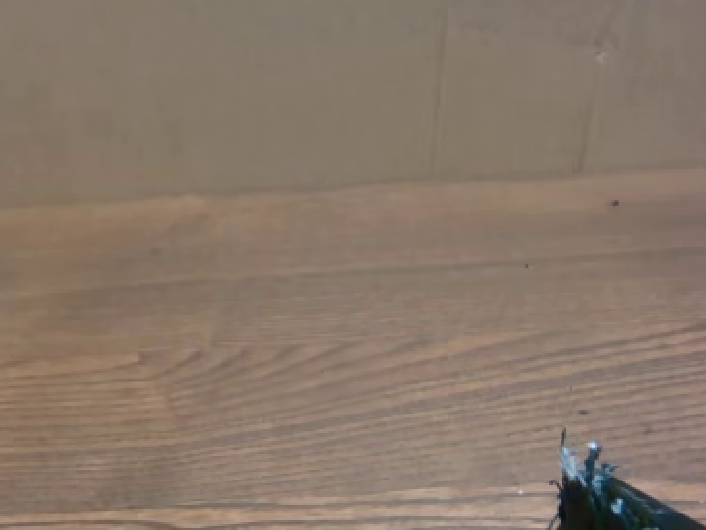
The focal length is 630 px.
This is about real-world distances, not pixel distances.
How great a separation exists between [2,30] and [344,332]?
0.40m

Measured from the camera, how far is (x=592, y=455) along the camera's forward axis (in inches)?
13.02

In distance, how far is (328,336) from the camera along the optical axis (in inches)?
16.17

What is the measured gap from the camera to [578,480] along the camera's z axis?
0.316 ft

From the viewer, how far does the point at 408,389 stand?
0.37m

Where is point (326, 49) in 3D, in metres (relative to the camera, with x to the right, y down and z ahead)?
(-0.025, -0.192, 0.567)

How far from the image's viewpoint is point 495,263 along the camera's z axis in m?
0.50

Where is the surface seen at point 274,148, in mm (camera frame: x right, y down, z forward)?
(-77, -112, 603)

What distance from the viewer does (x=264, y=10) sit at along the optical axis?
21.39 inches

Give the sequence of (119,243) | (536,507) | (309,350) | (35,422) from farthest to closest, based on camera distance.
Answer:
1. (119,243)
2. (309,350)
3. (35,422)
4. (536,507)

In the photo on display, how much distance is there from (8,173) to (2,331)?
0.23 m

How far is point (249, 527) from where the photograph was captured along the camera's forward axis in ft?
0.93

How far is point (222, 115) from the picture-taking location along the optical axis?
0.58 m

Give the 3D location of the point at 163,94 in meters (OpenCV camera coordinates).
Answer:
(-0.174, -0.157, 0.562)

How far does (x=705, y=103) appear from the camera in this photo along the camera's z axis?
2.122 ft

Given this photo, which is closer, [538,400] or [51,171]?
[538,400]

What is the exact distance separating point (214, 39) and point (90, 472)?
0.39m

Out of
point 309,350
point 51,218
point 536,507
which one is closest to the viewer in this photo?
point 536,507

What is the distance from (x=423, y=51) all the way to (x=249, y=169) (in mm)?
193

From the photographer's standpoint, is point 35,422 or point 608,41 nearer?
point 35,422

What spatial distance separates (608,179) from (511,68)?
0.469 ft

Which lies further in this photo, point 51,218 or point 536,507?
point 51,218

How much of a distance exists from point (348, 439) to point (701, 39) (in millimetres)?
515
